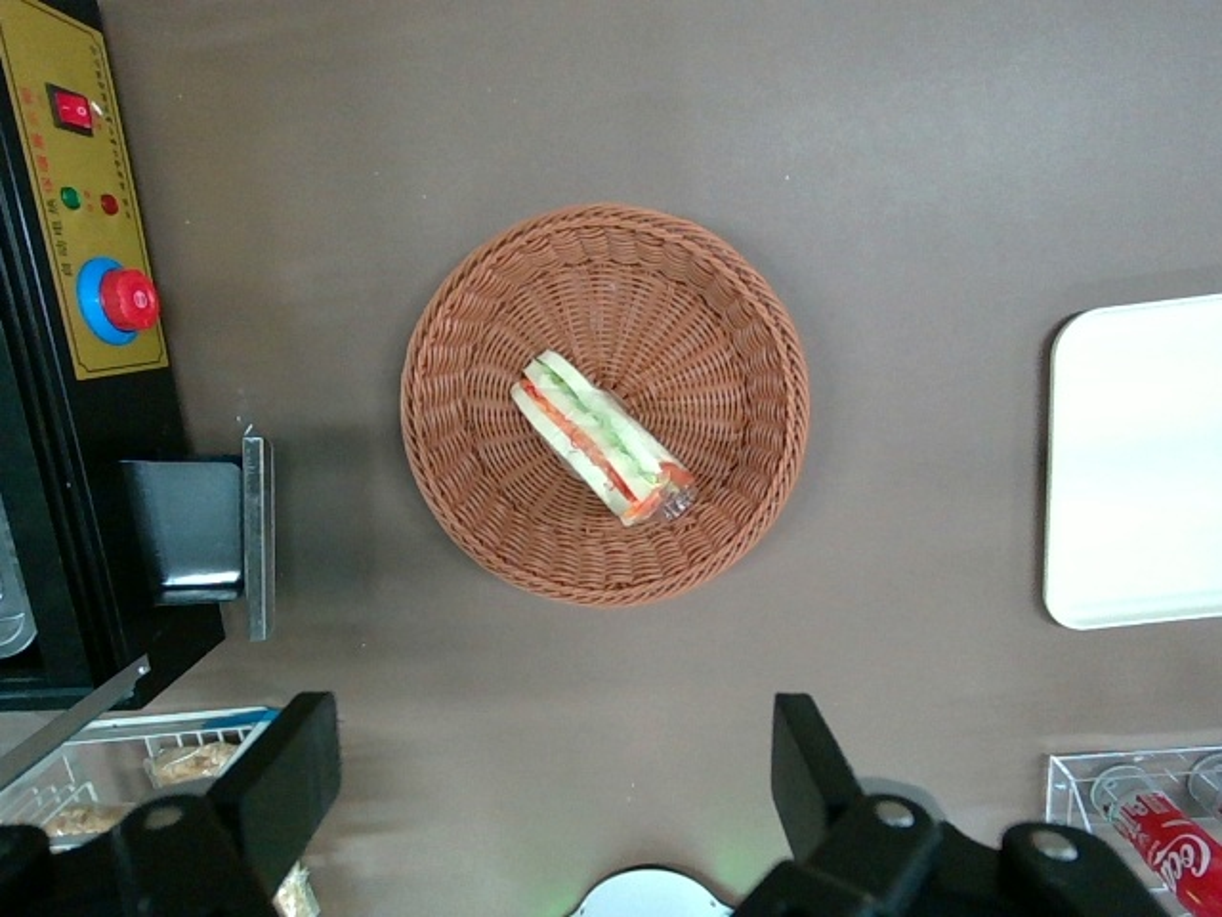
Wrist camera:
The cream tray @ (1138, 465), when compared with the round reddish-brown basket @ (724, 325) in the photo, sits on the right.
Toward the red button, the cream tray @ (1138, 465) must move in the image in this vertical direction: up.
Carrying the round reddish-brown basket @ (724, 325) to the red button means a horizontal move to the left in the frame.
Toward the round reddish-brown basket @ (724, 325), the sandwich @ (602, 440) needs a camera-frame move of 9.0 centimetres to the right, 8.7 centimetres up and 5.3 centimetres forward.
